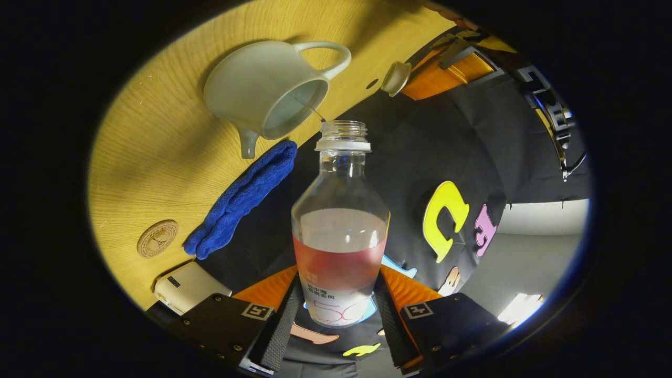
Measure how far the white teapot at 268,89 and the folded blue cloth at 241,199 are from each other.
0.271 m

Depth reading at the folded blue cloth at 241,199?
0.282 m

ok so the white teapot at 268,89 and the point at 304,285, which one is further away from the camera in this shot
the point at 304,285

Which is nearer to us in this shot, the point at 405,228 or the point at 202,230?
the point at 202,230

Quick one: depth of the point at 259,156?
0.282 m

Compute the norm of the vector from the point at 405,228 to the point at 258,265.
0.490 m

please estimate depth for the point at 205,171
0.162 m

